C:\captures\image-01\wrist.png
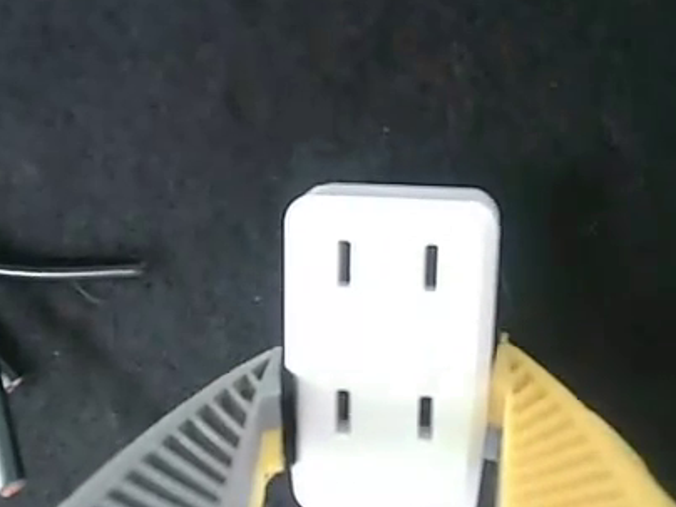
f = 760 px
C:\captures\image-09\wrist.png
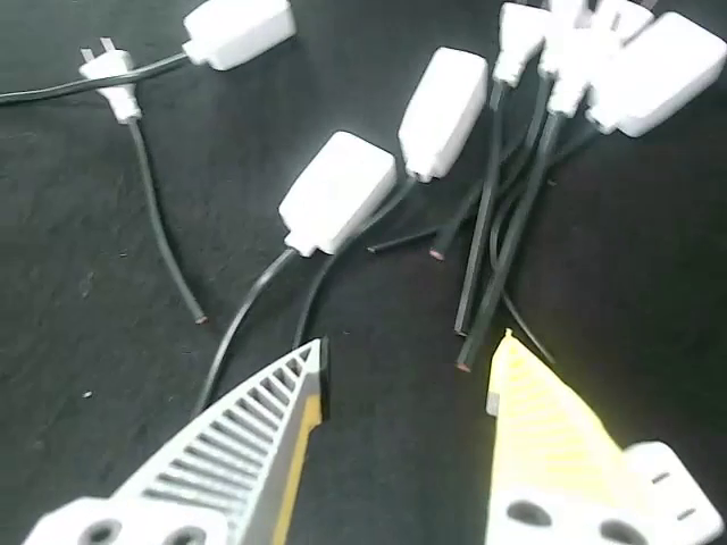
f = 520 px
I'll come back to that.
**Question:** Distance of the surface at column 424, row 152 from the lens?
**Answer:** ~20.8 cm

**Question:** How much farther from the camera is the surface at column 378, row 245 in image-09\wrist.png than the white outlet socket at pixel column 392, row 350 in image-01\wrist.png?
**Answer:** 10.4 cm

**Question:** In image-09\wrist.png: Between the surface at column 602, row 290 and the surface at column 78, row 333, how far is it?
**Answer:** ~21.2 cm

